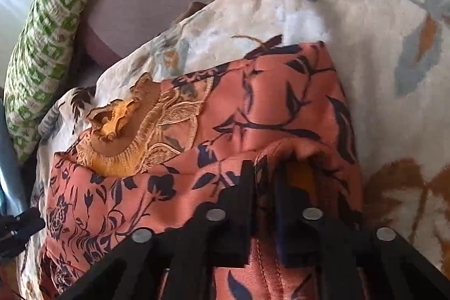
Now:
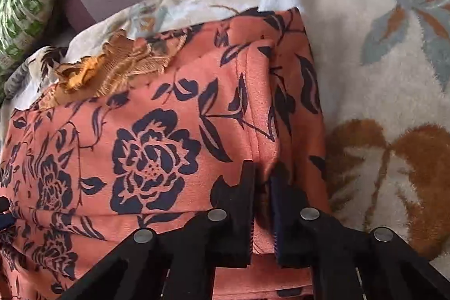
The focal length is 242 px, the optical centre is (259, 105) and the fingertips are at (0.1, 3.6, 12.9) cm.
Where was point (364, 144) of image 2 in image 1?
[402, 186]
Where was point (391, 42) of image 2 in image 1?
[425, 64]
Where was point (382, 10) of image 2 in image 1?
[412, 24]
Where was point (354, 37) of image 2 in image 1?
[385, 62]
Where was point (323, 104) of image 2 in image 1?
[359, 149]
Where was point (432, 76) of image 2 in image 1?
out of view
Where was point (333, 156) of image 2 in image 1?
[372, 202]
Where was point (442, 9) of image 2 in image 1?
out of view
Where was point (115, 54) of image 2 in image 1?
[144, 100]
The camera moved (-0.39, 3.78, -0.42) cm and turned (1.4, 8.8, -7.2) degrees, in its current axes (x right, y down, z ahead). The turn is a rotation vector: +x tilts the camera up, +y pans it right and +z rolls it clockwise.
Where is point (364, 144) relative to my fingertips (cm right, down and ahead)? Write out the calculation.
Same point in image 1: (402, 186)
Lens distortion: too large to triangulate
Depth ≈ 13.6 cm
Right of the camera ≈ 6.3 cm
Down from the camera ≈ 2.4 cm
Offset = (right, down, depth) − fingertips = (6.3, 2.4, 13.6) − (0.1, 3.6, 12.9) = (6.2, -1.2, 0.7) cm
Between the fingers? no
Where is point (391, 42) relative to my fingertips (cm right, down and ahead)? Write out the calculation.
Same point in image 1: (425, 64)
Lens distortion: too large to triangulate
Depth ≈ 16.6 cm
Right of the camera ≈ 10.3 cm
Down from the camera ≈ -5.0 cm
Offset = (right, down, depth) − fingertips = (10.3, -5.0, 16.6) − (0.1, 3.6, 12.9) = (10.2, -8.6, 3.7) cm
Between the fingers? no
